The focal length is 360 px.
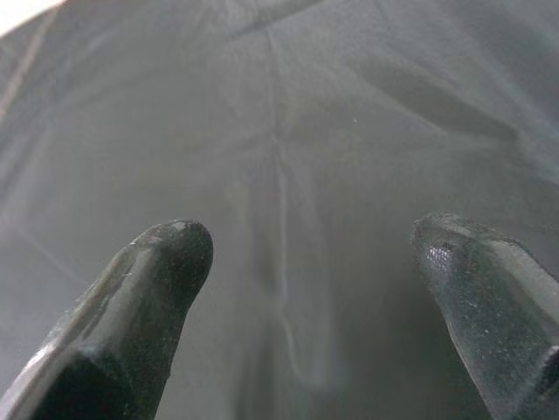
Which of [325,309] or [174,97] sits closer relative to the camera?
[325,309]

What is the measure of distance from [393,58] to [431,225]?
118 millimetres

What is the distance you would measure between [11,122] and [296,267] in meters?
0.29

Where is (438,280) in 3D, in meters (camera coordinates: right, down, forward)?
(0.038, 0.018, 0.087)

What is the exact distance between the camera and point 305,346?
128 millimetres

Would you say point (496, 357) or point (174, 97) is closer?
point (496, 357)

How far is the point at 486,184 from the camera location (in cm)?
13.8

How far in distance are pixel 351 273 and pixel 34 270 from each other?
0.17m

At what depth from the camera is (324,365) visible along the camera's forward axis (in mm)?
122

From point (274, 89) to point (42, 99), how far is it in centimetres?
22.5

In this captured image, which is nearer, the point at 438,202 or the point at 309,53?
the point at 438,202

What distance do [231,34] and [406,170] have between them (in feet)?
0.52

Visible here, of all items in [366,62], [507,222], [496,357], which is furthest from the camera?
[366,62]

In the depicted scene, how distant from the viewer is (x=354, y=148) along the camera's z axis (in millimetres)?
165

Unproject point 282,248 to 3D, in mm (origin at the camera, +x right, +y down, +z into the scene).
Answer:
(0, 17, 150)

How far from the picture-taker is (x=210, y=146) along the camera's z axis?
0.20 metres

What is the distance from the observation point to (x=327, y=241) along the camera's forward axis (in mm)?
145

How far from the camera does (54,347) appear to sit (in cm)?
5.4

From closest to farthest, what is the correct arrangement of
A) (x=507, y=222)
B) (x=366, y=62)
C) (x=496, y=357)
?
(x=496, y=357) < (x=507, y=222) < (x=366, y=62)

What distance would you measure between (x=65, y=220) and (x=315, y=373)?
170 mm

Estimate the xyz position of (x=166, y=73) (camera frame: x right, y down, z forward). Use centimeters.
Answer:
(-8.0, -9.3, 24.3)

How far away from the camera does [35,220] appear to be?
0.705 ft

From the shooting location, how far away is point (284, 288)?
141mm
